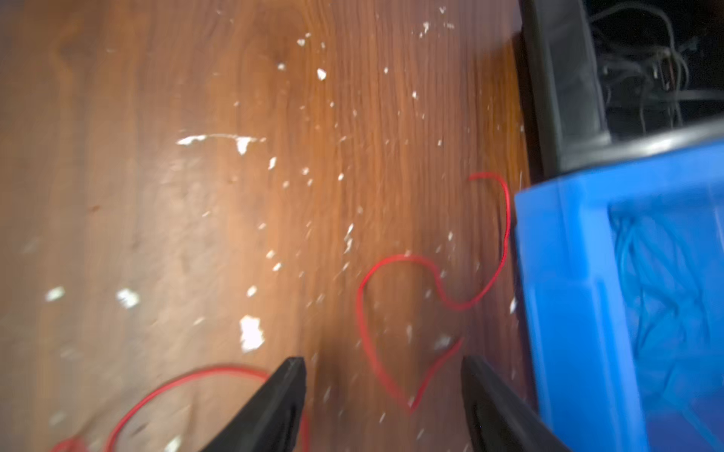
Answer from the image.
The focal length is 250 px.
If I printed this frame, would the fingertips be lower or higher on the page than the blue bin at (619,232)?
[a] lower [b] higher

[a]

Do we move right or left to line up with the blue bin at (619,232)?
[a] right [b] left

[a]

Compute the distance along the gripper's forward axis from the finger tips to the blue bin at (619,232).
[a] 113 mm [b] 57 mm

[a]

